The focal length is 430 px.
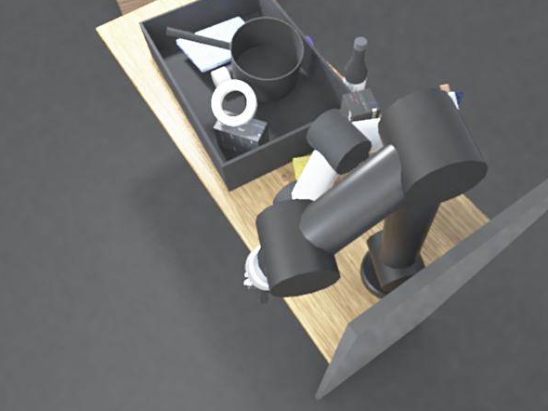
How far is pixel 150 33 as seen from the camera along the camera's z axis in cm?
133.8

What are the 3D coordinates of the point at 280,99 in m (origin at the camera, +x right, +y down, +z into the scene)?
(0.021, -0.308, 1.241)

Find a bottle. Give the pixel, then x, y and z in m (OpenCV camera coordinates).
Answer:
(357, 67), at (0.215, -0.356, 1.105)

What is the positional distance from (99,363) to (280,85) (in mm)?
1420

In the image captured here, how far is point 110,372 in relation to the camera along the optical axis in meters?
1.797

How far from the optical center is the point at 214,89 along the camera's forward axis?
1.313 m

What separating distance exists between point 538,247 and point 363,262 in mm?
1401

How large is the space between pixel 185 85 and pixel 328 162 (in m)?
0.674

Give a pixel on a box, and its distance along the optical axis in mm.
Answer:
(241, 134), 1128 mm

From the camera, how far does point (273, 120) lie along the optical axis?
1.245 metres

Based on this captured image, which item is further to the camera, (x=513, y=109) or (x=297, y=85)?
(x=513, y=109)

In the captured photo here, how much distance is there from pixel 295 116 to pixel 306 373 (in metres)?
1.084

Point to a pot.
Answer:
[259,56]

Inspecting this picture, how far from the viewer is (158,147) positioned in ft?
7.684

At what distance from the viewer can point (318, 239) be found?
1.874 feet

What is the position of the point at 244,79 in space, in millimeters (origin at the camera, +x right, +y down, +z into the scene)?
(-79, -340, 1160)

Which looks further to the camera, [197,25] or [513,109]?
[513,109]

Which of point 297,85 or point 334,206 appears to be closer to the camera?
point 334,206

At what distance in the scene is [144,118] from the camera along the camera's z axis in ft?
8.016

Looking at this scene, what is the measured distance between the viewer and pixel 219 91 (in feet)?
3.676
